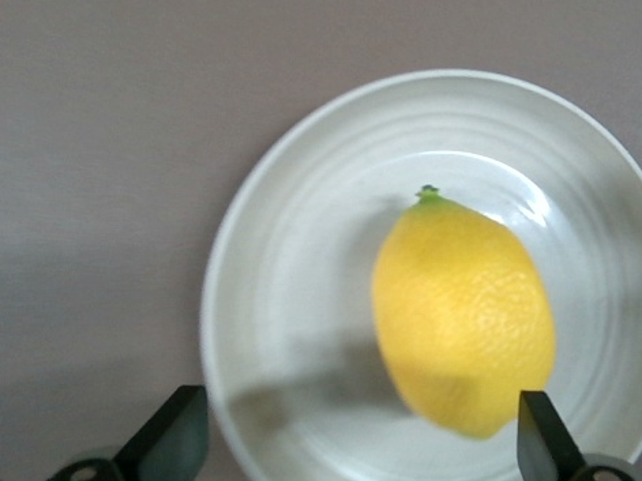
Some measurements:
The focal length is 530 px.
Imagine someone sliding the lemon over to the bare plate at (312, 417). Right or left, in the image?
left

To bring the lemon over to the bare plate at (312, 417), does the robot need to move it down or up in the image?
down

